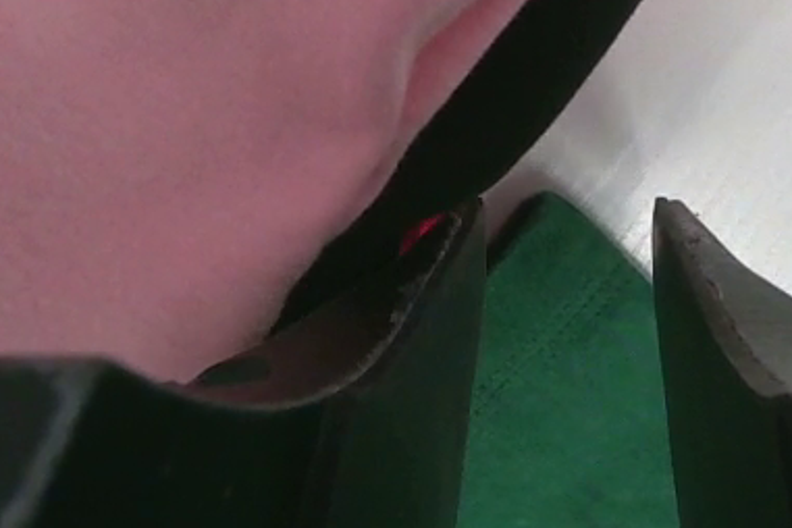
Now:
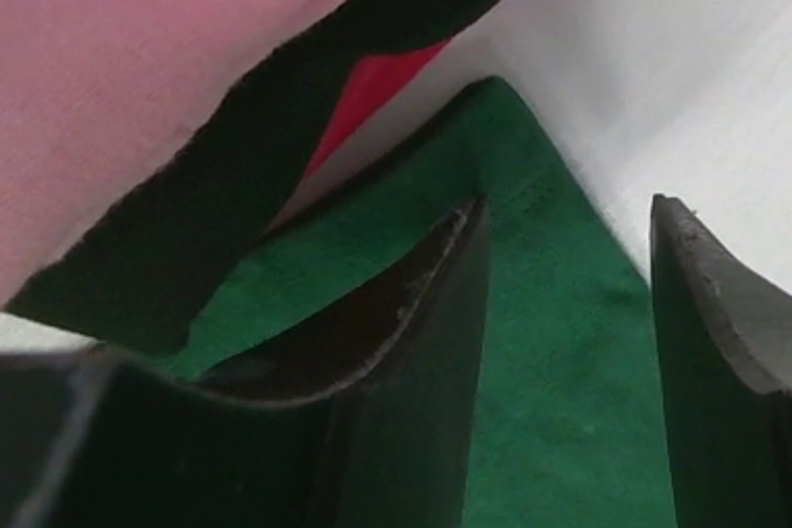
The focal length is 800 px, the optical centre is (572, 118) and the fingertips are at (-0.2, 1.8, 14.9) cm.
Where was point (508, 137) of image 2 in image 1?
[570, 248]
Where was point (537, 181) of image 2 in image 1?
[604, 284]
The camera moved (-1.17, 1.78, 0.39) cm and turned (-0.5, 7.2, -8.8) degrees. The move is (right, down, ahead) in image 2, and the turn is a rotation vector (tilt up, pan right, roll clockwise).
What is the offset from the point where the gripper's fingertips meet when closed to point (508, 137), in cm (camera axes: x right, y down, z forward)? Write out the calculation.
Same point in image 1: (570, 248)
Lens distortion: small
With the camera's turn undone = (570, 248) rotated by (0.5, -7.2, 8.8) degrees = (450, 232)
Shift in y = 232 - 137 = 95 px
Pixels from centre = 232 - 118 = 114 px
Depth = (focal length · move down - pixels from centre · move ahead) / shift = (800 · 1.78 - 114 · 0.39) / 95 = (1424 - 44.46) / 95 = 1379.54 / 95 = 14.5 cm
Right of the camera = (x - centre x) · depth / focal length = (508 - 572) · 14.5 / 800 = -1.2 cm
Down from the camera = (y - centre y) · depth / focal length = (137 - 118) · 14.5 / 800 = 0.3 cm
From the fingertips = (right, down, depth) - fingertips = (-1.2, 0.3, 14.5) - (-0.2, 1.8, 14.9) = (-1.0, -1.5, -0.4) cm
Would the fingertips close on that exact spot? maybe
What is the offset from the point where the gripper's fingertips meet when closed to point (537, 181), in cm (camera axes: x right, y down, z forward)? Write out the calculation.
Same point in image 1: (604, 284)
Lens distortion: small
With the camera's turn undone = (604, 284) rotated by (0.5, -7.2, 8.8) degrees = (478, 273)
Shift in y = 273 - 181 = 92 px
Pixels from centre = 273 - 118 = 155 px
Depth = (focal length · move down - pixels from centre · move ahead) / shift = (800 · 1.78 - 155 · 0.39) / 92 = (1424 - 60.45) / 92 = 1363.55 / 92 = 14.8 cm
Right of the camera = (x - centre x) · depth / focal length = (537 - 572) · 14.8 / 800 = -0.6 cm
Down from the camera = (y - centre y) · depth / focal length = (181 - 118) · 14.8 / 800 = 1.2 cm
From the fingertips = (right, down, depth) - fingertips = (-0.6, 1.2, 14.8) - (-0.2, 1.8, 14.9) = (-0.4, -0.6, -0.1) cm
Would the fingertips close on that exact spot? yes
